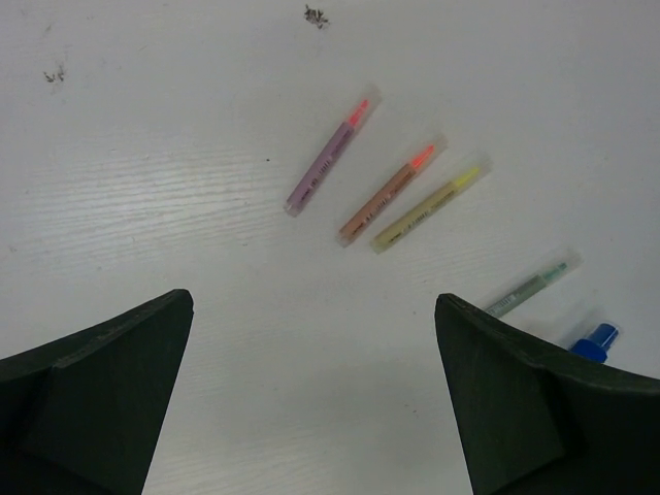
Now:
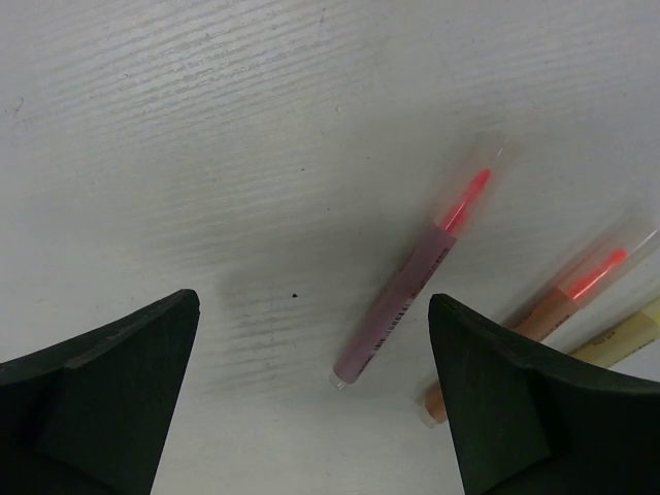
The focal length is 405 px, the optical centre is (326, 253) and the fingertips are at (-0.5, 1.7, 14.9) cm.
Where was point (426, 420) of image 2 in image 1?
[341, 242]
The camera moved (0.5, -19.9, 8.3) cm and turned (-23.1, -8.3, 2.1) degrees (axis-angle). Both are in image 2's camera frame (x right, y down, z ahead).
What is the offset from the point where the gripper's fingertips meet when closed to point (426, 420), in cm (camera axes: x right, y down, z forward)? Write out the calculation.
Same point in image 1: (341, 242)
Lens distortion: small
Without the rotation = (341, 242) rotated by (23.1, 8.3, -2.1) degrees = (402, 63)
Shift in y = 63 - 420 = -357 px
Pixels from centre = 63 - 253 = -190 px
Depth = (focal length * move down - pixels from centre * move ahead) / shift = (405 * (-19.9) - (-190) * 8.3) / (-357) = (-8059.5 - (-1577)) / (-357) = -6482.5 / (-357) = 18.2 cm
Right of the camera = (x - centre x) * depth / focal length = (426 - 326) * 18.2 / 405 = 4.5 cm
Down from the camera = (y - centre y) * depth / focal length = (420 - 253) * 18.2 / 405 = 7.5 cm
From the fingertips = (right, down, depth) - fingertips = (4.5, 7.5, 18.2) - (-0.5, 1.7, 14.9) = (5.0, 5.8, 3.3) cm
Between the fingers? no
